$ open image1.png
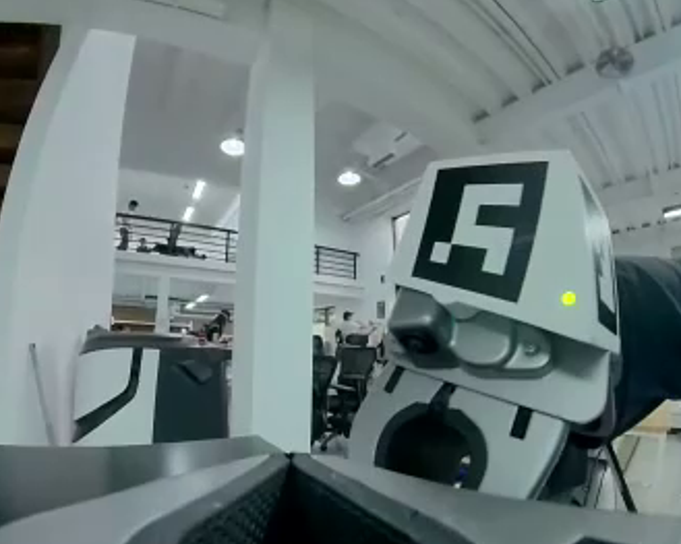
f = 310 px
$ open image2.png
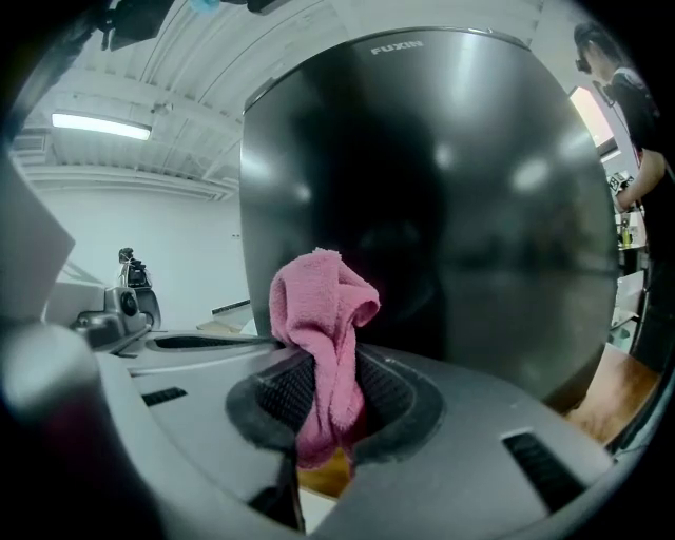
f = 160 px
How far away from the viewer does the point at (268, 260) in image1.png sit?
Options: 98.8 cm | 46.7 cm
98.8 cm
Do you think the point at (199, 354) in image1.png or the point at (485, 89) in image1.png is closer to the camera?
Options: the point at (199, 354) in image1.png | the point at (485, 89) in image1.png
the point at (199, 354) in image1.png
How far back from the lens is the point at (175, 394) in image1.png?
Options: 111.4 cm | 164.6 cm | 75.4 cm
111.4 cm
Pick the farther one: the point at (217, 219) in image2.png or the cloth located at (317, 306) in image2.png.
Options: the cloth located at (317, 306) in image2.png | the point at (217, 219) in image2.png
the point at (217, 219) in image2.png
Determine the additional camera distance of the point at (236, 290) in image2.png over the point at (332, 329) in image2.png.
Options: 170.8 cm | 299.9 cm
299.9 cm
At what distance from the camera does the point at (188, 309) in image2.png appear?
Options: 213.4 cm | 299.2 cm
213.4 cm
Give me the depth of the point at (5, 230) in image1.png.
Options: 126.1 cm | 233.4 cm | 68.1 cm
68.1 cm
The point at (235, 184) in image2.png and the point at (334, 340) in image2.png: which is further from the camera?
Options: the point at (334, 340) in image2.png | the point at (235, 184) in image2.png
the point at (235, 184) in image2.png
